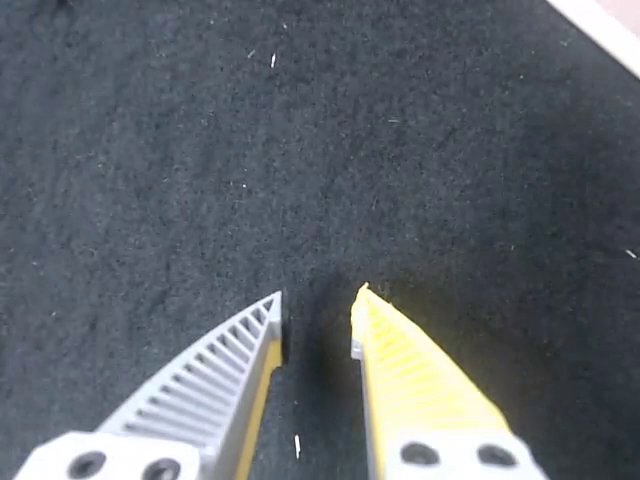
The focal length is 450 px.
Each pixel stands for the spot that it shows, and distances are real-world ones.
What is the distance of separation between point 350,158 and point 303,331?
57mm

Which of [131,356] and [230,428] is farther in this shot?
[131,356]

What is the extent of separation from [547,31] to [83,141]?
6.26 inches

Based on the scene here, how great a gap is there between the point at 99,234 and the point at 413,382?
10.7 cm

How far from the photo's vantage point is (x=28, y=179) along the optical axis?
15.1cm

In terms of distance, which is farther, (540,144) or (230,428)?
(540,144)

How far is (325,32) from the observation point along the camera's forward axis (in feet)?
0.51

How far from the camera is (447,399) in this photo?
92 millimetres

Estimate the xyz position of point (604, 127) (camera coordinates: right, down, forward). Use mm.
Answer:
(94, -34, 145)

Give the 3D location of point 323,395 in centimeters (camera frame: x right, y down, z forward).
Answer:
(0.4, 4.8, 13.6)

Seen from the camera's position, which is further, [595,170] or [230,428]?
[595,170]

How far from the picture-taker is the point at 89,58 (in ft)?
0.52

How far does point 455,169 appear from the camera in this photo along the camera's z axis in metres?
0.14

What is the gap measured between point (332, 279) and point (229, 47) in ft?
0.28

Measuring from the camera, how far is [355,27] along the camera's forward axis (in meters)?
0.15

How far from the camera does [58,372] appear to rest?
140 mm

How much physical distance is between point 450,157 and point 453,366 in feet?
0.24

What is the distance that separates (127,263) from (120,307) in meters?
0.01

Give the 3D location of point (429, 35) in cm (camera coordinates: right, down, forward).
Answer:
(4.0, -6.7, 15.4)

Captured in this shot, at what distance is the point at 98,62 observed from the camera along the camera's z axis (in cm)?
15.7

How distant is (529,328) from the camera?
0.14 meters
